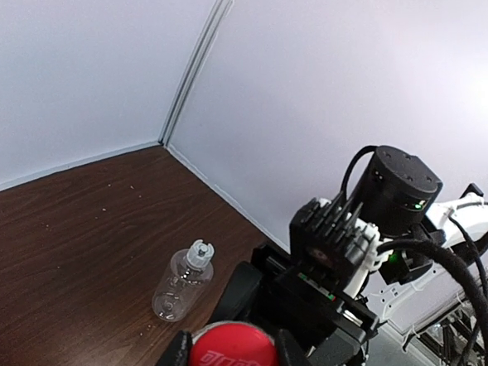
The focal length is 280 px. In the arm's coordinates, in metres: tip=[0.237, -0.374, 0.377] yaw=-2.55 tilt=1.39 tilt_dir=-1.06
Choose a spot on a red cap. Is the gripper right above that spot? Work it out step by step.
Red cap: pixel (233, 356)
Where the gripper would land: (233, 343)
Offset right in the picture: about -0.004 m
Offset up in the picture: about -0.010 m
Picture right, in the arm's axes = (cos(yaw), sin(yaw)) = (cos(-2.55), sin(-2.55)) = (-0.830, -0.558)
Picture up, in the arm's axes = (-sin(yaw), cos(yaw)) = (0.558, -0.830)
Move = offset right * picture right + offset up * picture up = -0.004 * (-0.830, -0.558) + (-0.010) * (0.558, -0.830) = (-0.002, 0.011) m
Target = tip + move = (0.237, -0.374) + (-0.002, 0.011) = (0.235, -0.363) m
Distance to move = sqrt((-0.002)^2 + 0.011^2) = 0.011 m
Lined up (within 0.02 m)? 0.011 < 0.02, so yes
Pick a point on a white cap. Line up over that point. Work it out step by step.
White cap: pixel (200, 254)
Where the gripper would land: (233, 343)
Offset right in the picture: about 0.033 m, ignoring height (the point only appears left of the landing spot because of the viewpoint)
Offset up in the picture: about 0.215 m
Picture right, in the arm's axes = (cos(yaw), sin(yaw)) = (cos(-2.55), sin(-2.55)) = (-0.830, -0.558)
Picture up, in the arm's axes = (-sin(yaw), cos(yaw)) = (0.558, -0.830)
Move = offset right * picture right + offset up * picture up = 0.033 * (-0.830, -0.558) + 0.215 * (0.558, -0.830) = (0.093, -0.197) m
Target = tip + move = (0.237, -0.374) + (0.093, -0.197) = (0.330, -0.571) m
Distance to move = sqrt(0.093^2 + (-0.197)^2) = 0.218 m
Already lined up (within 0.02 m)? 0.218 >= 0.02, so no
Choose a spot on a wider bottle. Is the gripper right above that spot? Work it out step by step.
Wider bottle: pixel (188, 273)
Where the gripper would land: (233, 343)
Offset right in the picture: about 0.030 m, ignoring height (the point only appears left of the landing spot because of the viewpoint)
Offset up in the picture: about 0.206 m
Picture right, in the arm's axes = (cos(yaw), sin(yaw)) = (cos(-2.55), sin(-2.55)) = (-0.830, -0.558)
Picture up, in the arm's axes = (-sin(yaw), cos(yaw)) = (0.558, -0.830)
Move = offset right * picture right + offset up * picture up = 0.030 * (-0.830, -0.558) + 0.206 * (0.558, -0.830) = (0.090, -0.188) m
Target = tip + move = (0.237, -0.374) + (0.090, -0.188) = (0.327, -0.562) m
Distance to move = sqrt(0.090^2 + (-0.188)^2) = 0.208 m
Lined up (within 0.02 m)? 0.208 >= 0.02, so no
